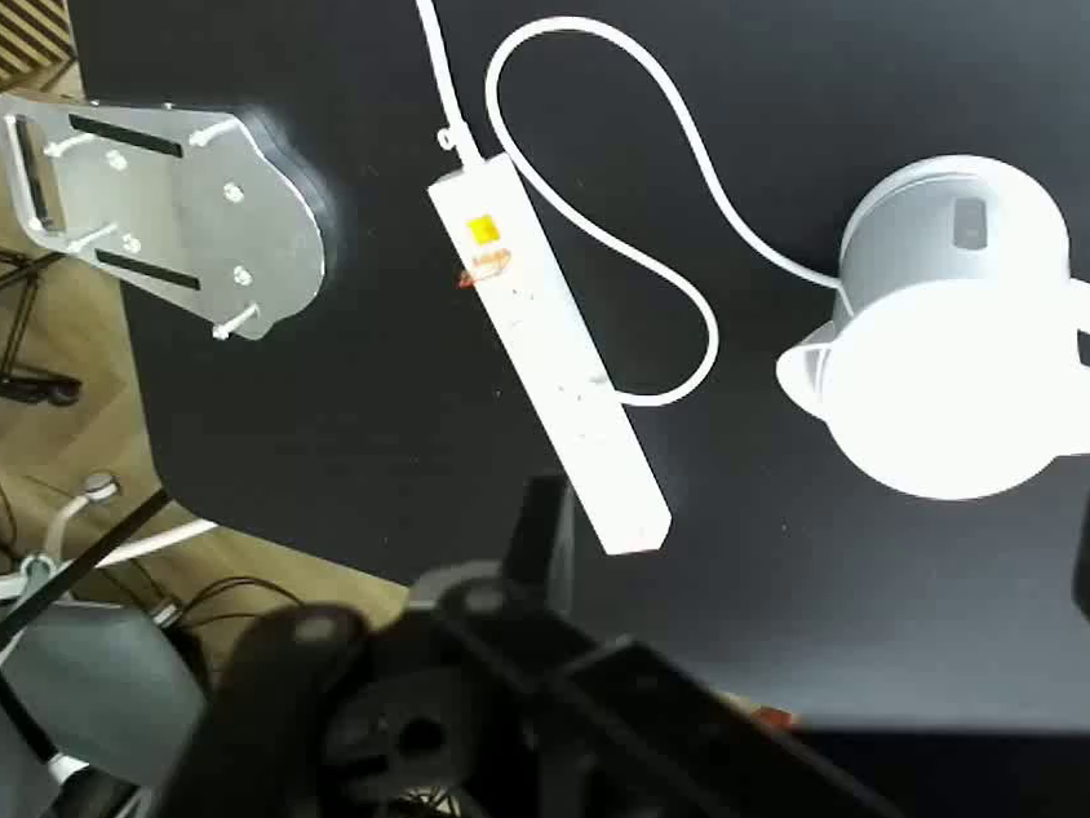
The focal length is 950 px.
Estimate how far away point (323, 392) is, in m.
0.819
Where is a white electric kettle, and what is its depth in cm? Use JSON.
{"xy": [944, 383], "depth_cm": 45.8}
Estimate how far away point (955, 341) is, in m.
0.447
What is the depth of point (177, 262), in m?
0.768
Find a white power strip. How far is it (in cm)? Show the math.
Location: (550, 352)
Edge pixels: (466, 169), (643, 551)
Span in the image = sqrt((643 - 466)^2 + (551 - 169)^2) = 421 px
Actual span ≈ 32.9 cm
Distance = focal length * actual span / span in the image = 950 * 32.9 / 421 = 74.2 cm
